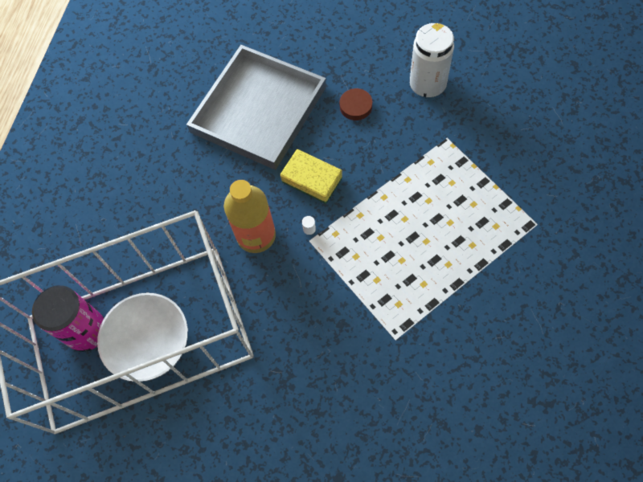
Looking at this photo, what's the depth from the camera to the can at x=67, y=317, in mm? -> 933
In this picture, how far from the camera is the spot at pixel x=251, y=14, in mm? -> 1283
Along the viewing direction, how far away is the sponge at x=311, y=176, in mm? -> 1108
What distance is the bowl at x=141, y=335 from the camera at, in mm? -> 1040
